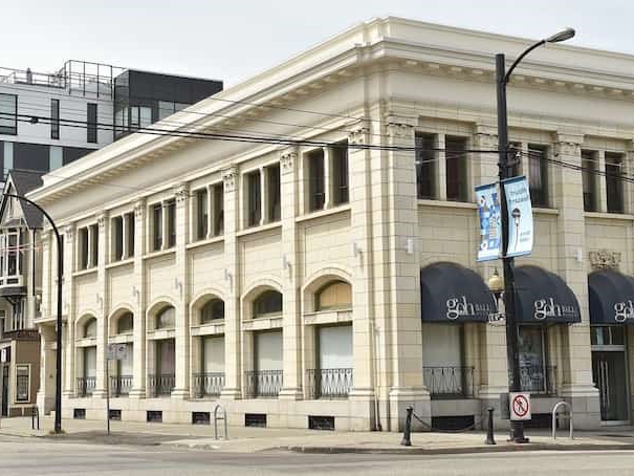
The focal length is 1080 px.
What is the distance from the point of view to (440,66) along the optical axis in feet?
103

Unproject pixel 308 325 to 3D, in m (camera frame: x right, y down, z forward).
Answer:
(-0.26, 2.74, 33.94)

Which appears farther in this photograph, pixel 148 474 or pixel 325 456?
pixel 325 456

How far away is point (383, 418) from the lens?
3021 centimetres

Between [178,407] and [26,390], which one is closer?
[178,407]

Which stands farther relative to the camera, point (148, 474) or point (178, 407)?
point (178, 407)

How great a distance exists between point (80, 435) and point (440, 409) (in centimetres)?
1203

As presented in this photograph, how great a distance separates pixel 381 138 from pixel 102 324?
68.9 ft

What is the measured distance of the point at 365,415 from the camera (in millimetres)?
30544

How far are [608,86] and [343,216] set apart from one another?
960 centimetres

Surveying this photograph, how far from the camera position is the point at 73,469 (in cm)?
1989

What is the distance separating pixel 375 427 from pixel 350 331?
11.1 ft

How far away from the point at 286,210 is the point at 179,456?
1270cm

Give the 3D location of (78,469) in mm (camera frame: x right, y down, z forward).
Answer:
(-4387, 4243, 19886)

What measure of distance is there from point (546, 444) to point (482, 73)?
12.0 meters

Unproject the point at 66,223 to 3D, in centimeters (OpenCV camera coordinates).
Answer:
(-1187, -67, 5134)

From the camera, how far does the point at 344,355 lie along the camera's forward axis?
108ft

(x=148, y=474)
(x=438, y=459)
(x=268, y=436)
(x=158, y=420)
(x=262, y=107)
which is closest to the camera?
(x=148, y=474)

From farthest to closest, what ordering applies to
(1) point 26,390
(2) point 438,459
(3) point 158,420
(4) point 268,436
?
(1) point 26,390, (3) point 158,420, (4) point 268,436, (2) point 438,459

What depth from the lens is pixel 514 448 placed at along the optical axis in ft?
80.6

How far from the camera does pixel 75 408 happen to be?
49.3 meters

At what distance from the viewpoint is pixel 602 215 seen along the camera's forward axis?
113 feet

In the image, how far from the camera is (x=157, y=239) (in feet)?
144
